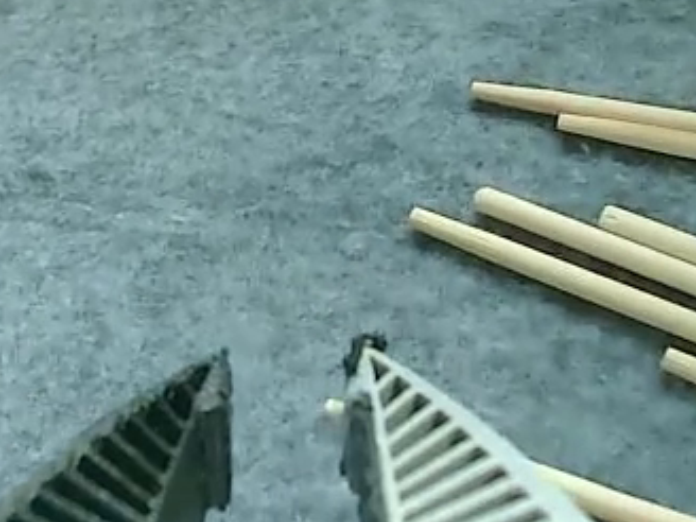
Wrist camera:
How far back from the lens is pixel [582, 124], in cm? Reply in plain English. Roughly 21.5 cm.
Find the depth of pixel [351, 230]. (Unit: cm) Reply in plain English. 21.3 cm from the camera.
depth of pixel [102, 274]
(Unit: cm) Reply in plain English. Maybe 21.5 cm.
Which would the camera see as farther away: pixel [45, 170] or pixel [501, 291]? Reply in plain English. Pixel [45, 170] is the more distant one.
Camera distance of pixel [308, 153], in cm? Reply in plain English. About 22.6 cm from the camera.
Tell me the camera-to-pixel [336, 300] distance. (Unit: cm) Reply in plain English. Maybe 20.5 cm.
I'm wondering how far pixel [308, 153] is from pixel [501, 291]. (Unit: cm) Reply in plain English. Close to 5.7 cm.
